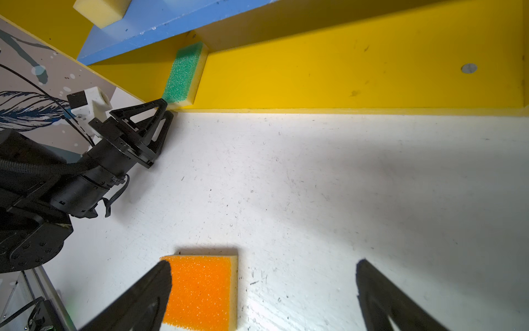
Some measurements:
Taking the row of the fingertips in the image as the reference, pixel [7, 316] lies below it.
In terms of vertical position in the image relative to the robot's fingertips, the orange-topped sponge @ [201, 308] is further down.
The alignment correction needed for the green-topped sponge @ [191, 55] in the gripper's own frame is 129 millimetres to the left and 97 millimetres up.
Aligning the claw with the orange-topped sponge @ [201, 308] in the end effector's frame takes 68 millimetres to the left and 140 millimetres down.
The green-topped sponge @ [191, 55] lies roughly 366 millimetres from the fingertips.
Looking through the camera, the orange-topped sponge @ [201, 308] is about 205 millimetres away.
